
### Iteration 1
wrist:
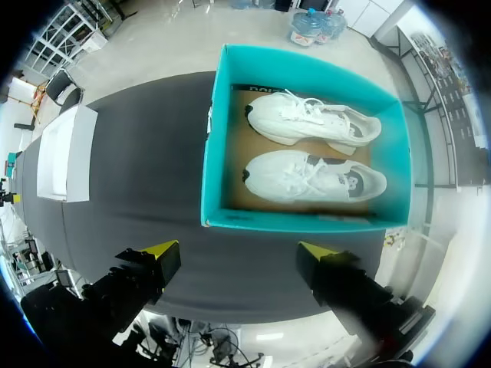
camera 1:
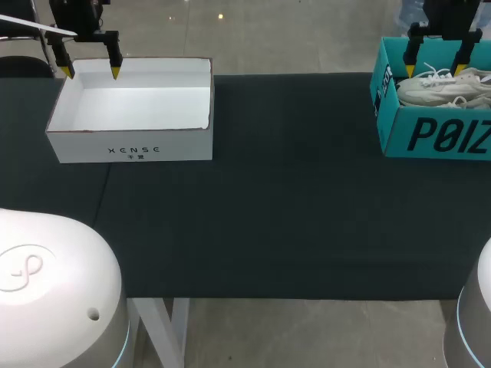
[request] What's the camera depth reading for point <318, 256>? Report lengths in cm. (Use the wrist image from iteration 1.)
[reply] The depth is 8.0 centimeters.

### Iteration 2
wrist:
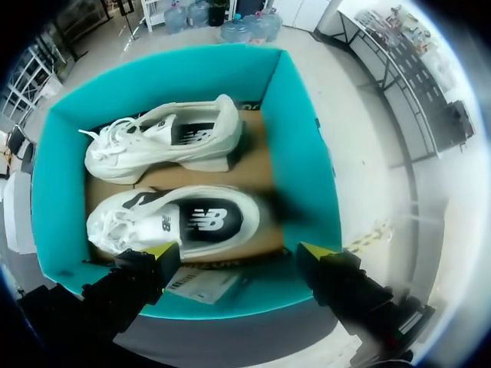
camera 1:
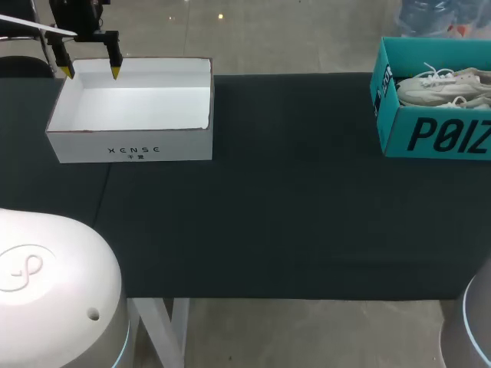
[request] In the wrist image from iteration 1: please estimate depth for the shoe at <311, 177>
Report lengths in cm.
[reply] Roughly 25.4 centimeters.
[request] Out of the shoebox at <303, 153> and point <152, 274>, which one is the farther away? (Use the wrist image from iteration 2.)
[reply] Farther: the shoebox at <303, 153>
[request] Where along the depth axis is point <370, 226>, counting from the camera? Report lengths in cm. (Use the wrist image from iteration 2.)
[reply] About 114.6 centimeters.
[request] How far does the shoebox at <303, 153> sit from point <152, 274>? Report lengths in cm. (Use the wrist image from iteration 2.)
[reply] Just about 17.8 centimeters.
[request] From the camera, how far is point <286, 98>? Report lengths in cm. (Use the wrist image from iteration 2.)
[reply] It's about 18.3 centimeters away.
